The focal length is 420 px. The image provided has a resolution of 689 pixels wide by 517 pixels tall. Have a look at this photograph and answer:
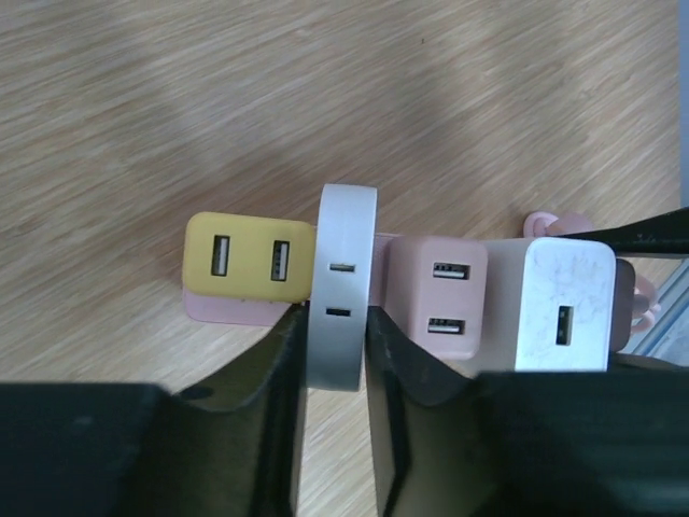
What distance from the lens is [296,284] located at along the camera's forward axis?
0.432 ft

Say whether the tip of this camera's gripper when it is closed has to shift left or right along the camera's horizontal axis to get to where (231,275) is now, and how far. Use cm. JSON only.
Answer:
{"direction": "left", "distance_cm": 3.1}

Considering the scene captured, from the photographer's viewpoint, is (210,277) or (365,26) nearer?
(210,277)

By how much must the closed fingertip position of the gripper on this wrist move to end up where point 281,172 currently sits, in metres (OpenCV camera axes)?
(-0.028, -0.061, 0.058)

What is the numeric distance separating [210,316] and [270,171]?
7.8 centimetres

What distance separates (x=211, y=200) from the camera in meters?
0.19

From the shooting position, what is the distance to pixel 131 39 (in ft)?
0.53

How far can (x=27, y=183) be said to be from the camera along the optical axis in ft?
0.51

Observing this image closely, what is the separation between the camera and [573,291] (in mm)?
130

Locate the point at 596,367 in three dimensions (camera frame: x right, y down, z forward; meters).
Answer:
(0.079, 0.034, 0.132)

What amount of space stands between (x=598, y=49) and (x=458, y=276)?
11.45 inches

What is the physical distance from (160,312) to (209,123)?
87 mm

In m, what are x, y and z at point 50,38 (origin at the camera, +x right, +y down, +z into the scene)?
(-0.106, -0.080, 0.150)

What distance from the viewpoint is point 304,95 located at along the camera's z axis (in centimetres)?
20.4

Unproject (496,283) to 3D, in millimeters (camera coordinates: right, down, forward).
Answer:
(50, 8, 139)

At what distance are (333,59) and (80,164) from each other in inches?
4.88

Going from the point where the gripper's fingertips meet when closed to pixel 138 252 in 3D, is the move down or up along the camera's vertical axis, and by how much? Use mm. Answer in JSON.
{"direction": "up", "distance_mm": 22}

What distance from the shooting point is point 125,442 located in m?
0.03

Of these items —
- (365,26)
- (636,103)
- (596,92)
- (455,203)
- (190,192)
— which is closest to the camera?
(190,192)

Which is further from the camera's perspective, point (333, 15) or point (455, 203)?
point (455, 203)

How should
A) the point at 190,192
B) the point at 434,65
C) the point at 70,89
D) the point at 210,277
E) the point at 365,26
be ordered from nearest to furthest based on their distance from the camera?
the point at 210,277 → the point at 70,89 → the point at 190,192 → the point at 365,26 → the point at 434,65

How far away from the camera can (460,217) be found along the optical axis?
0.28 m

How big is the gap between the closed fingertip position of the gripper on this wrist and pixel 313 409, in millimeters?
122

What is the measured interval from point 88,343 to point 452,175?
217 millimetres

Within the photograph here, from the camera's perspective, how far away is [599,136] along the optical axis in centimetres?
34.4

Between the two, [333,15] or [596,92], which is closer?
[333,15]

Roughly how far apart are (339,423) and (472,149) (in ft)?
0.63
